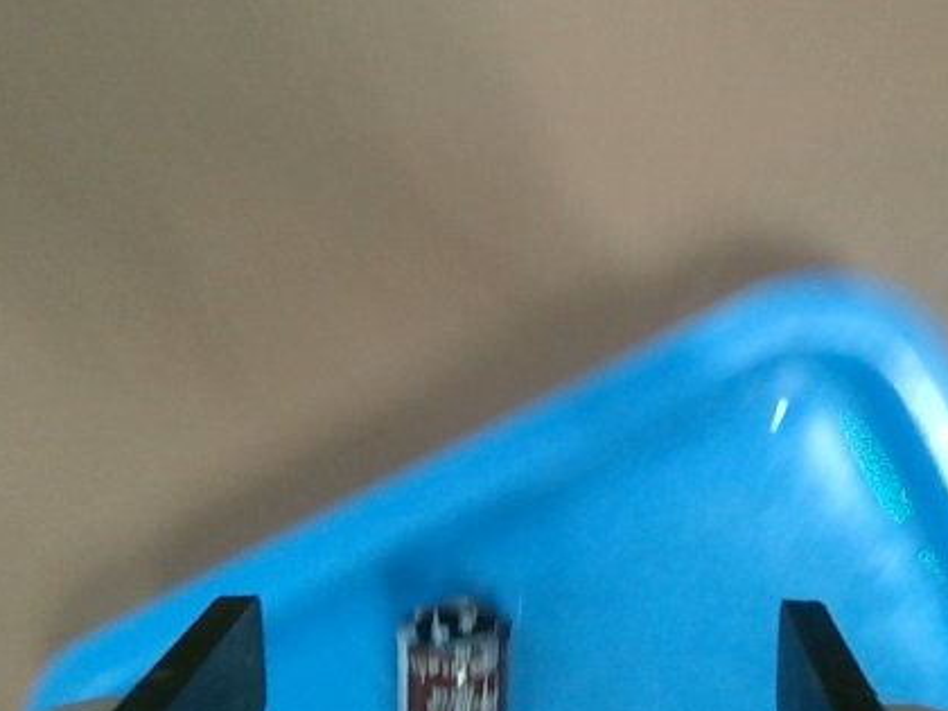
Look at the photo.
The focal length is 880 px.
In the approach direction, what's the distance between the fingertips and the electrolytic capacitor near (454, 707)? About 5.3 cm, forward only.
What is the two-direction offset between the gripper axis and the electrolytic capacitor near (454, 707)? You'd move 2.0 cm left and 4.1 cm down.
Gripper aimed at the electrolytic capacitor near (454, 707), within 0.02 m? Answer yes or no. No
